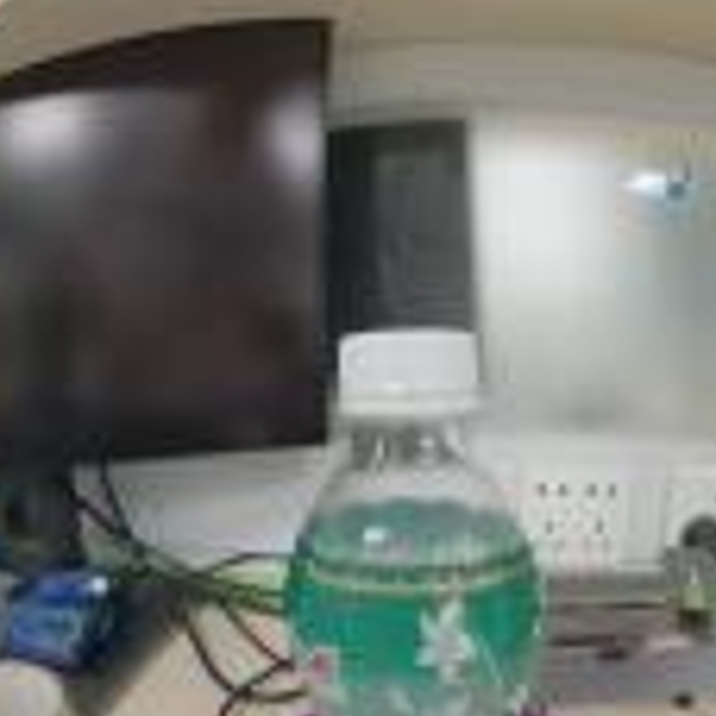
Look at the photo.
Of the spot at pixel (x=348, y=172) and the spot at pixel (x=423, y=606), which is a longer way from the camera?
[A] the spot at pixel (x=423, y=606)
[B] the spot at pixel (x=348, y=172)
[B]
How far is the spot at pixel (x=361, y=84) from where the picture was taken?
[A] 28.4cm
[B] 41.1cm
[B]
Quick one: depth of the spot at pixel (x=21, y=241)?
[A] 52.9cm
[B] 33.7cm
[B]
